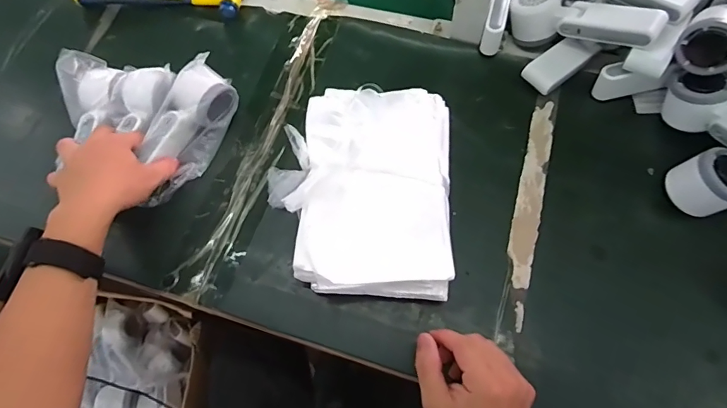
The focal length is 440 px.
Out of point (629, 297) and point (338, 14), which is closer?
point (629, 297)

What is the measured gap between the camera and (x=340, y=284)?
0.411 metres

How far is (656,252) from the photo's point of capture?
0.462 metres

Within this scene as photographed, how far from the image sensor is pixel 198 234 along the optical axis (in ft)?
1.608

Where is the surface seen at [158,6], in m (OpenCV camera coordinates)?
(-0.292, -0.282, 0.613)

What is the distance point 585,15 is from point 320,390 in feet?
3.109

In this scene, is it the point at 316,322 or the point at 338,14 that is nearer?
the point at 316,322

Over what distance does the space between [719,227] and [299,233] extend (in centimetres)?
43.6

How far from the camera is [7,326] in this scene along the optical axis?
13.80 inches

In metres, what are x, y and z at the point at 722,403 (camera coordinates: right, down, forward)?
(0.320, 0.178, 0.398)

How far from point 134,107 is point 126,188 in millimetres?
127

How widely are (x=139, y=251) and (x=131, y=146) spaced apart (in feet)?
0.412

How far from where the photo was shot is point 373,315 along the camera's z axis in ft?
1.462

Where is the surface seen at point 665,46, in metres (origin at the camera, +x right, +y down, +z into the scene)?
(0.325, -0.170, 0.467)

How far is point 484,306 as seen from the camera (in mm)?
448

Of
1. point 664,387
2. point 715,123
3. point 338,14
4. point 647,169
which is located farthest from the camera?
point 338,14

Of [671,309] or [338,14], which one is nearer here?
[671,309]

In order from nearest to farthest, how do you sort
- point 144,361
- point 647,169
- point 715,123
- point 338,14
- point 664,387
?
point 664,387, point 715,123, point 647,169, point 338,14, point 144,361

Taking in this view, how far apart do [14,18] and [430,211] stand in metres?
0.681

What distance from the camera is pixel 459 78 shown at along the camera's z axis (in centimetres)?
53.5

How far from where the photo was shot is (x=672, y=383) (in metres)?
0.394

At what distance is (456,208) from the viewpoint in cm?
48.8

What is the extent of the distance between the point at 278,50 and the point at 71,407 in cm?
45.2
